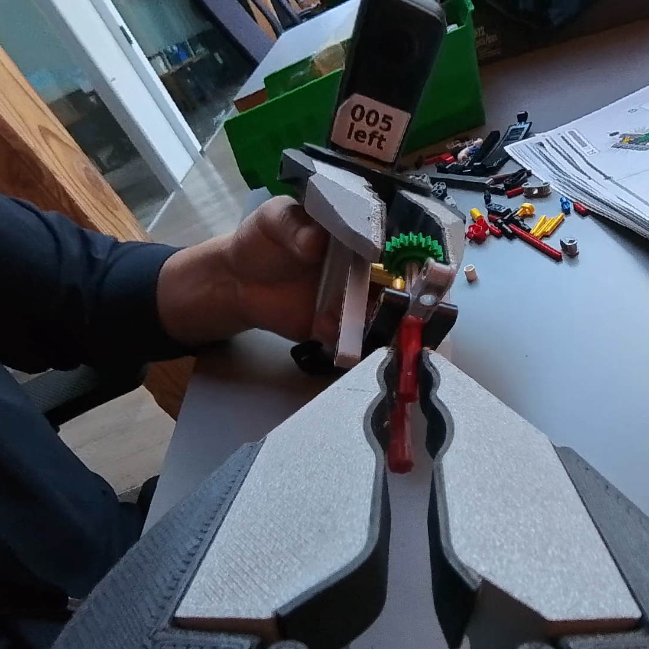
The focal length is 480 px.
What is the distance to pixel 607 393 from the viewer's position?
200 millimetres

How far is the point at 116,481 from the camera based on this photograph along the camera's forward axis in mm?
1590

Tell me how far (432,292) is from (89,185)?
1070mm

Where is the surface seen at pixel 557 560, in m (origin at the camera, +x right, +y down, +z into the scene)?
(0.035, 0.036, 0.062)

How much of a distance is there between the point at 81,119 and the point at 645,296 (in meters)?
5.36

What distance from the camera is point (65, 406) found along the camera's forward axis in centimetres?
46.6

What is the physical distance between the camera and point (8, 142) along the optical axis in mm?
949

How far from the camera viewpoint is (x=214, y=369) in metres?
0.39

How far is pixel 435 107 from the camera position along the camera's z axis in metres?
0.54

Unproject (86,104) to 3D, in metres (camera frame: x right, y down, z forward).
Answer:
(-1.931, -1.778, 4.864)

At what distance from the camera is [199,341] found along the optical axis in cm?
41.1

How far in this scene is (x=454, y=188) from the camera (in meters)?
0.45

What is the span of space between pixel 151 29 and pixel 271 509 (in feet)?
22.08

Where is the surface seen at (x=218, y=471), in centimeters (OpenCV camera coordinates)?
(-1.9, 2.8, 9.0)

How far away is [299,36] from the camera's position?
145.3 centimetres
